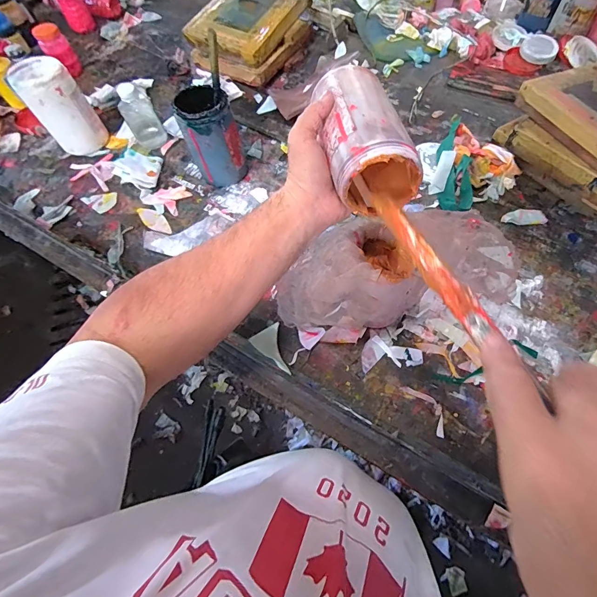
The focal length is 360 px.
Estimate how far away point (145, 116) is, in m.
0.749
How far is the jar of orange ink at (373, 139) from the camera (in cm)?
42.1
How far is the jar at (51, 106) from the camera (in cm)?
74.7
